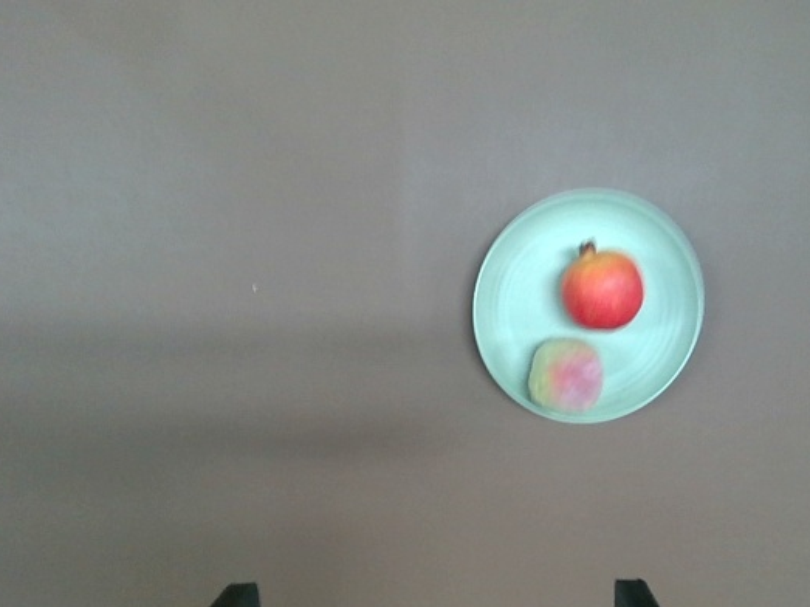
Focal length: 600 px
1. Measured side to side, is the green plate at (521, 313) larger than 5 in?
yes
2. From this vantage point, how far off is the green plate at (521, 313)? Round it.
roughly 24 in
